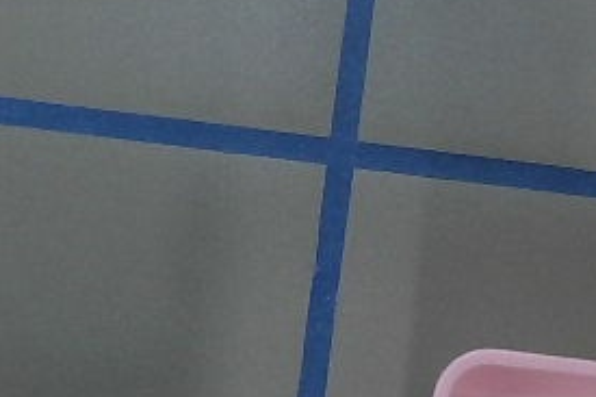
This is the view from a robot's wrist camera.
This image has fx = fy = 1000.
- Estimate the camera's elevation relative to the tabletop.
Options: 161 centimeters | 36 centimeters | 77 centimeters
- 36 centimeters
